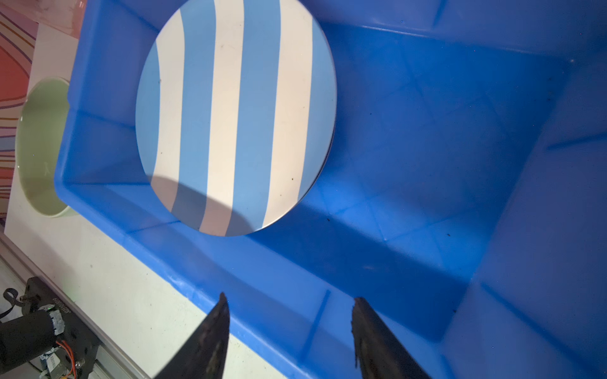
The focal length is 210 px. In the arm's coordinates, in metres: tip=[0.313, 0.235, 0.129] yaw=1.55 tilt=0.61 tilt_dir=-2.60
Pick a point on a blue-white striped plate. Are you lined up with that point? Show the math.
Blue-white striped plate: at (237, 95)
Going straight down, the gripper lands at: (330, 251)
Gap right in the image ≈ -0.072 m
Gap up in the image ≈ 0.131 m
Image right, in the arm's axes = (cos(yaw), sin(yaw)) = (cos(1.55), sin(1.55)) = (0.021, 1.000)
Image up, in the arm's axes = (-sin(yaw), cos(yaw)) = (-1.000, 0.021)
Move = gap right × image right + gap up × image up = -0.072 × (0.021, 1.000) + 0.131 × (-1.000, 0.021) = (-0.133, -0.069) m
New position = tip + move = (0.313, 0.235) + (-0.133, -0.069) = (0.180, 0.166) m
Length of the move = √((-0.133)² + (-0.069)²) = 0.150 m
Lined up (within 0.02 m)? 0.150 ≥ 0.02, so no
